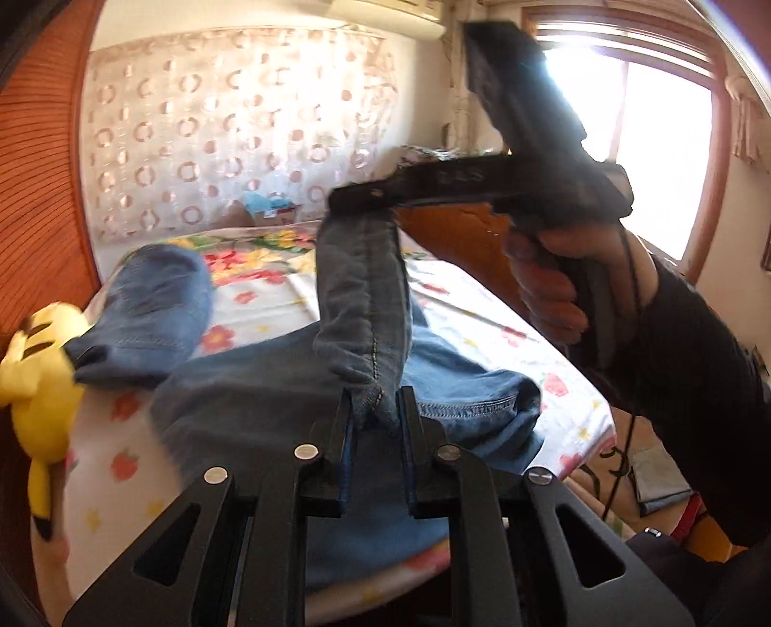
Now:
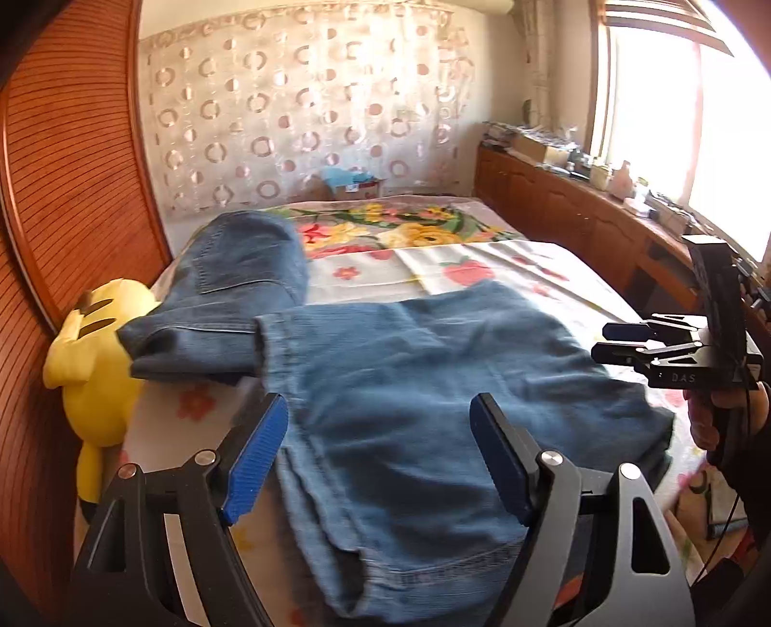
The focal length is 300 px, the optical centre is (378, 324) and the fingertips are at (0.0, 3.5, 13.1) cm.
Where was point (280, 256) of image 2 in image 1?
[187, 285]
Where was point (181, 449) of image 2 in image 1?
[114, 448]
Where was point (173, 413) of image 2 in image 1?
[108, 416]
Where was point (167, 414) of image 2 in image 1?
[103, 417]
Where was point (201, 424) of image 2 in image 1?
[128, 423]
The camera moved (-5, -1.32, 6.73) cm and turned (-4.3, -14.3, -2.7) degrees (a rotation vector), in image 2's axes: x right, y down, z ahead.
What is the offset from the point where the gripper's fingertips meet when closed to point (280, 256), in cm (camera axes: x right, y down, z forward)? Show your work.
Match in image 1: (187, 285)
Lens distortion: too large to triangulate
Estimated depth ≈ 31.4 cm
Right of the camera ≈ -10.9 cm
Down from the camera ≈ -7.5 cm
From the fingertips = (right, down, depth) − fingertips = (-10.9, -7.5, 31.4) − (0.0, 3.5, 13.1) = (-10.9, -11.0, 18.3) cm
Between the fingers? no
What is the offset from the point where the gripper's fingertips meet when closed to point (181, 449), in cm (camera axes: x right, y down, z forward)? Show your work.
Match in image 1: (114, 448)
Lens distortion: too large to triangulate
Estimated depth ≈ 19.6 cm
Right of the camera ≈ -16.7 cm
Down from the camera ≈ 10.6 cm
From the fingertips = (right, down, depth) − fingertips = (-16.7, 10.6, 19.6) − (0.0, 3.5, 13.1) = (-16.7, 7.1, 6.5) cm
Between the fingers? no
